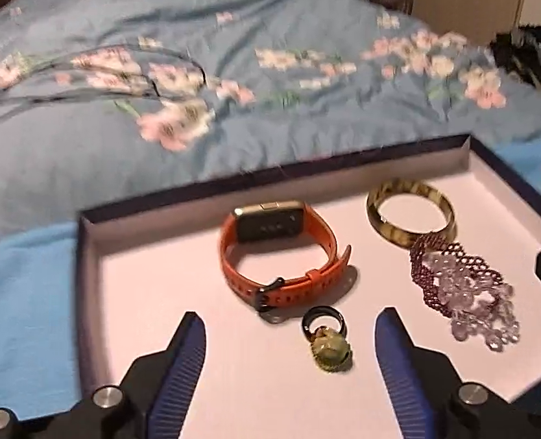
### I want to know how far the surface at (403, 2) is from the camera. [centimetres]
~226 centimetres

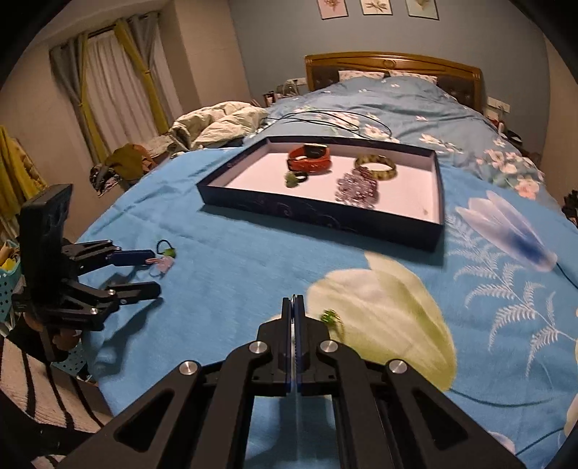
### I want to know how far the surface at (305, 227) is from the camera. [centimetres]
~22 centimetres

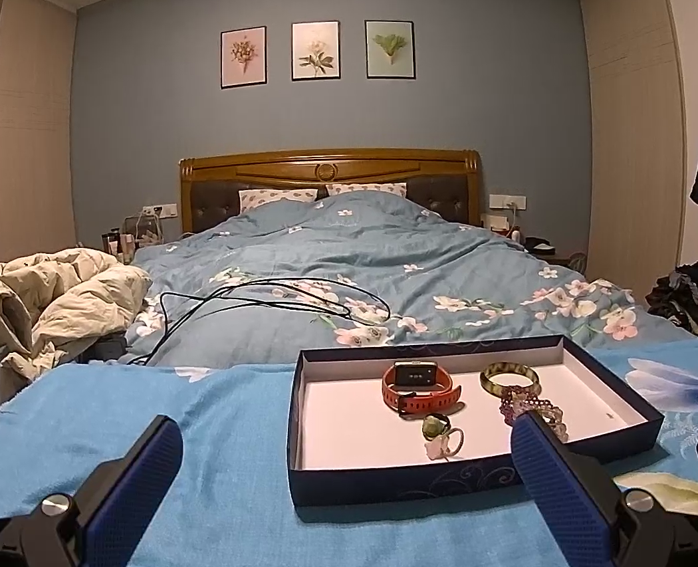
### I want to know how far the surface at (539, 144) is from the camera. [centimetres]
~233 centimetres

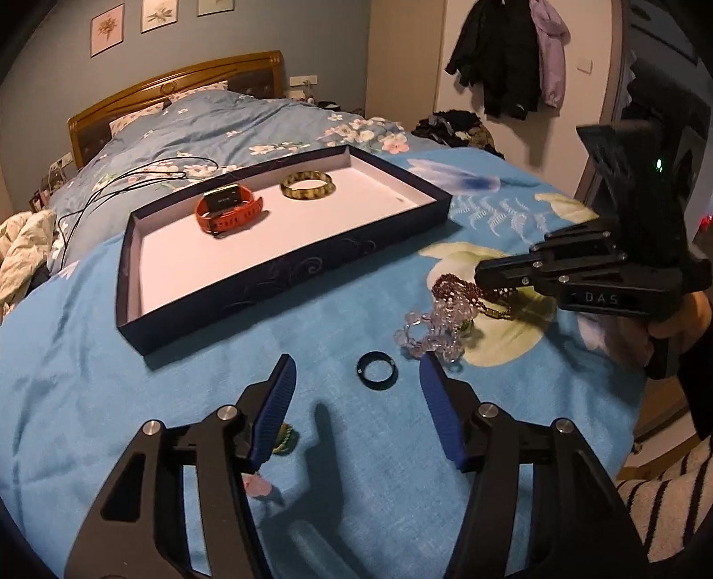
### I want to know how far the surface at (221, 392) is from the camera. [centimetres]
~13 centimetres

